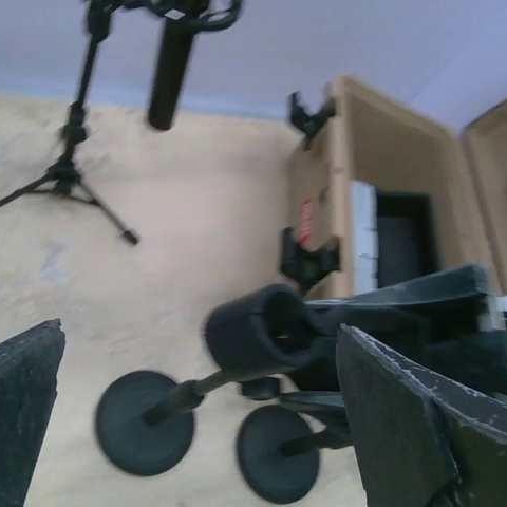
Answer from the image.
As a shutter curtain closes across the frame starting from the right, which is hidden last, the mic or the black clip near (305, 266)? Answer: the mic
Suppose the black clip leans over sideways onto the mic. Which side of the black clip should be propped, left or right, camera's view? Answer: left
